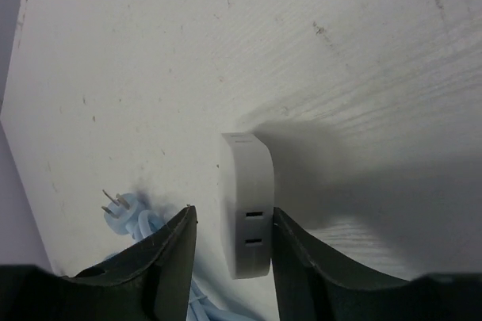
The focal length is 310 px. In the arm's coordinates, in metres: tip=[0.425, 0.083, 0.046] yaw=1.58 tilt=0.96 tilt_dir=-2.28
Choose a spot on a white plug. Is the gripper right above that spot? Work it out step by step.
White plug: pixel (248, 208)
Spot straight below the gripper: (231, 214)
Offset right in the picture ~ 0.015 m
Offset up in the picture ~ 0.009 m
Picture right, in the arm's axes = (cos(yaw), sin(yaw)) = (cos(1.58), sin(1.58)) = (-0.009, 1.000)
Picture up, in the arm's axes = (-sin(yaw), cos(yaw)) = (-1.000, -0.009)
Move = offset right * picture right + offset up * picture up = 0.015 * (-0.009, 1.000) + 0.009 * (-1.000, -0.009) = (-0.009, 0.015) m
Target = tip + move = (0.425, 0.083) + (-0.009, 0.015) = (0.416, 0.098) m
Distance to move = sqrt((-0.009)**2 + 0.015**2) = 0.017 m
Lined up (within 0.02 m)? 0.017 < 0.02, so yes
